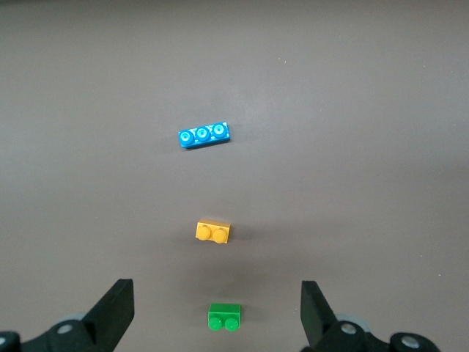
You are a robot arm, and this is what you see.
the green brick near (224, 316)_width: 2.5in
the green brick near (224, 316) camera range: 21.8in
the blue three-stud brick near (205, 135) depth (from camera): 21.0in
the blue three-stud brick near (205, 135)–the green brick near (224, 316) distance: 13.9in
